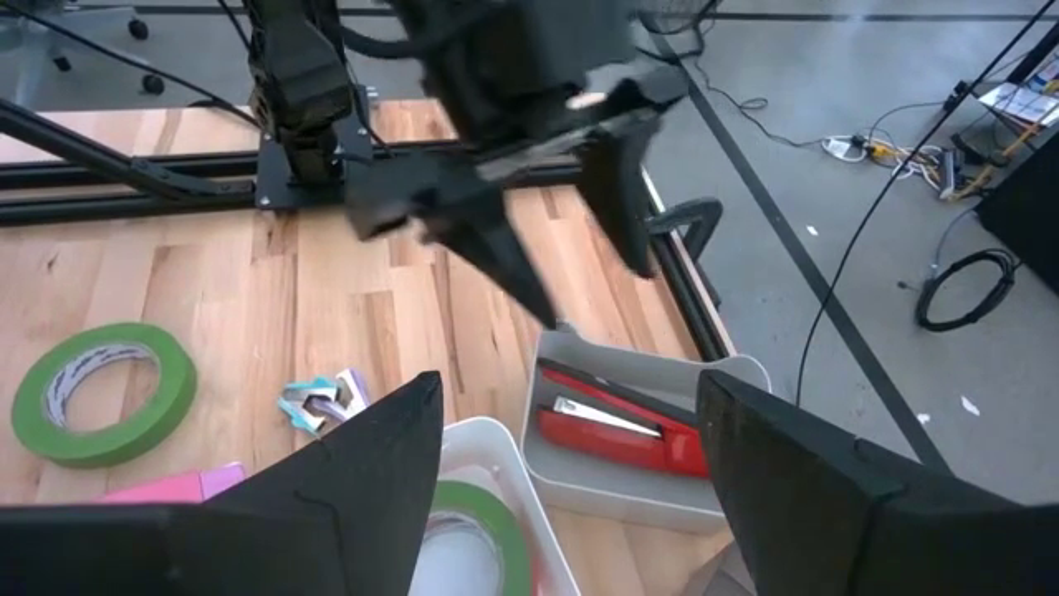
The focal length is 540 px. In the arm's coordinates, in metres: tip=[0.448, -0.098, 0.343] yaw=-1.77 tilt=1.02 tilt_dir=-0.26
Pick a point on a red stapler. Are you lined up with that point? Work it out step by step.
Red stapler: pixel (613, 422)
Going straight down, the gripper lands: below the picture
Offset right in the picture ≈ 0.096 m
Offset up in the picture ≈ 0.138 m
Picture right, in the arm's axes = (cos(yaw), sin(yaw)) = (cos(-1.77), sin(-1.77)) = (-0.198, -0.980)
Picture up, in the arm's axes = (-sin(yaw), cos(yaw)) = (0.980, -0.198)
Move = offset right * picture right + offset up * picture up = 0.096 * (-0.198, -0.980) + 0.138 * (0.980, -0.198) = (0.116, -0.121) m
New position = tip + move = (0.448, -0.098) + (0.116, -0.121) = (0.564, -0.219) m
Distance to move = sqrt(0.116^2 + (-0.121)^2) = 0.168 m
Lined up (within 0.02 m)? 0.168 >= 0.02, so no
